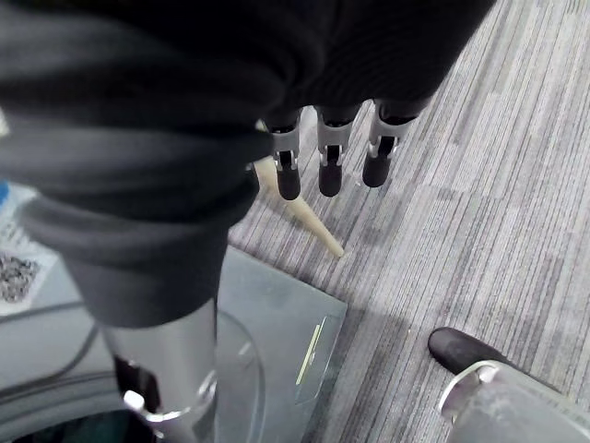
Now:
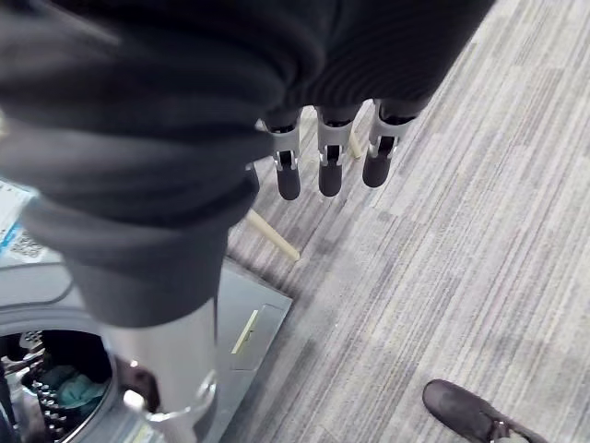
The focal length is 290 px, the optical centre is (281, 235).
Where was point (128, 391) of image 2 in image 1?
on the gripper
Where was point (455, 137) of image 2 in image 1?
[517, 95]
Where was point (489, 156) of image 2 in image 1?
[564, 113]
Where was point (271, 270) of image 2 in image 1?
[309, 271]
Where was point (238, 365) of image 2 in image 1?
[301, 397]
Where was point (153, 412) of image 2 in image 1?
on the gripper
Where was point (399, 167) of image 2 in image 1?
[453, 135]
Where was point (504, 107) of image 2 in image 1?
[567, 59]
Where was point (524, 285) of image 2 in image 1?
out of view
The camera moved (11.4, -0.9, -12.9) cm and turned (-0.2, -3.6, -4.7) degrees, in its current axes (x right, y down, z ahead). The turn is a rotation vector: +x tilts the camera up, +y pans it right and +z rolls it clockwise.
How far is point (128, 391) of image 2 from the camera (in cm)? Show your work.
In image 1: it moves with the camera, so can't triangulate
Depth by eye ~ 7.0 cm
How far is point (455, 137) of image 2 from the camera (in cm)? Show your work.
In image 1: (517, 95)
Lens distortion: small
With the camera's turn undone = (517, 95) rotated by (0.2, 3.6, 4.7) degrees = (561, 107)
Disparity in x = 561 - 455 = 106 px
Pixels from centre = 561 - 281 = 280 px
Depth = (focal length * move right - pixels from centre * move ahead) / disparity = (290 * 11.4 - 280 * (-12.9)) / 106 = (3306 - (-3612)) / 106 = 6918 / 106 = 65.3 cm
